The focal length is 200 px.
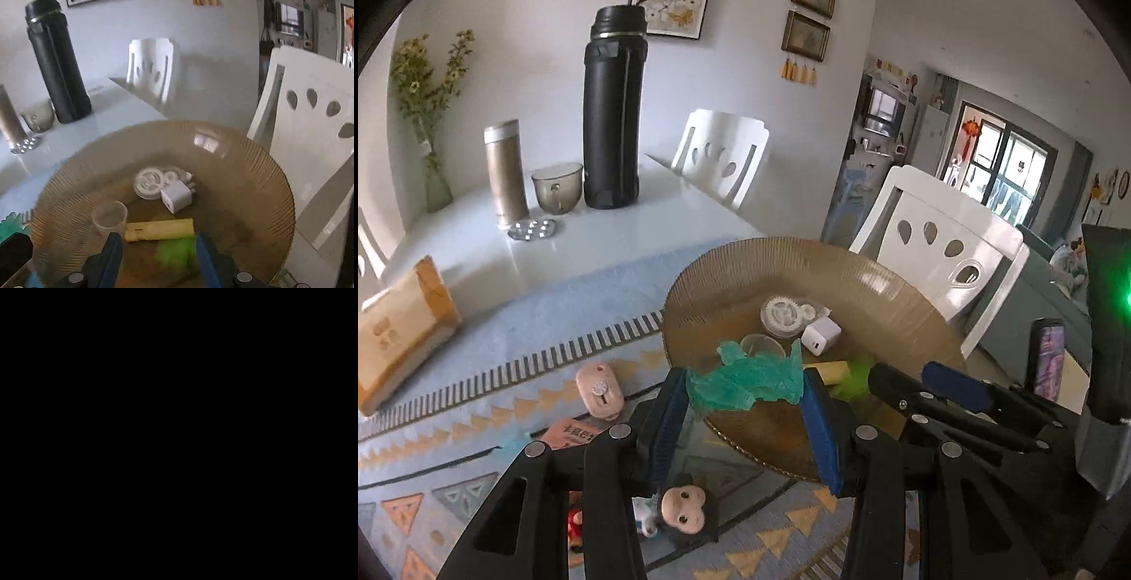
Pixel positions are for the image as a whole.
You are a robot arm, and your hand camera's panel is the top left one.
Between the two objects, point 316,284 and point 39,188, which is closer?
point 316,284

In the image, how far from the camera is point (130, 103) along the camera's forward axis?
0.584m

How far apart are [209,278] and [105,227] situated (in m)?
0.154

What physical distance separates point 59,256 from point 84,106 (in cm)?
46.0

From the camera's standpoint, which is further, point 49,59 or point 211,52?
point 211,52

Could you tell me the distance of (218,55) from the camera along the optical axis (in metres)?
1.216

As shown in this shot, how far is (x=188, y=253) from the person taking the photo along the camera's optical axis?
0.646 ft

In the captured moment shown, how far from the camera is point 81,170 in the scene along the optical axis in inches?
9.87

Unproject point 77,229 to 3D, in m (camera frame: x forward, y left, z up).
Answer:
(0.205, 0.117, -0.097)

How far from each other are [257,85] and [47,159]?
155.4 cm

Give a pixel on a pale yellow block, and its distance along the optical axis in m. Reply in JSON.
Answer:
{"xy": [160, 230], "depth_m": 0.212}

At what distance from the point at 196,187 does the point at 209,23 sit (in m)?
1.155

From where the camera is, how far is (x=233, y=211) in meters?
0.229

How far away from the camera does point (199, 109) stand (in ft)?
4.400

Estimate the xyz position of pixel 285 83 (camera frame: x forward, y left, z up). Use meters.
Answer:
(0.493, -0.296, 0.178)

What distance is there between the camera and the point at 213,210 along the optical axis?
0.788 ft

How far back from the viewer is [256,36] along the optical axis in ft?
4.215

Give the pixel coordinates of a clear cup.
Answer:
(110, 216)

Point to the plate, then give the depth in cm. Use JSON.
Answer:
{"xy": [265, 222], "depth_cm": 18.0}

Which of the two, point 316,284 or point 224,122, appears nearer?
point 316,284
